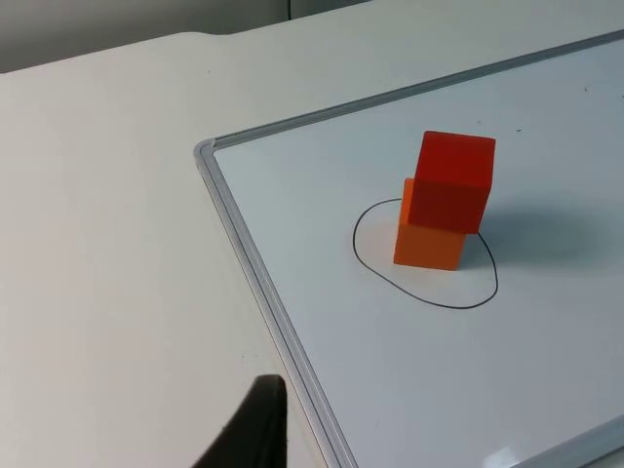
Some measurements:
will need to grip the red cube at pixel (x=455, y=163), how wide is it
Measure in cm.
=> roughly 4.9 centimetres
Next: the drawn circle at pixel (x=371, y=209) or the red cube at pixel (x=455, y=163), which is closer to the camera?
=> The red cube, it seems.
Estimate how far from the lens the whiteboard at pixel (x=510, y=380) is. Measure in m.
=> Roughly 0.413 metres from the viewpoint.
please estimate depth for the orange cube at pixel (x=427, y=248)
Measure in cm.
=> Somewhere near 45.5 centimetres.
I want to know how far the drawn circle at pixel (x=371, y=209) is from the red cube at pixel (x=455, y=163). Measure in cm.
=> 12.6 centimetres
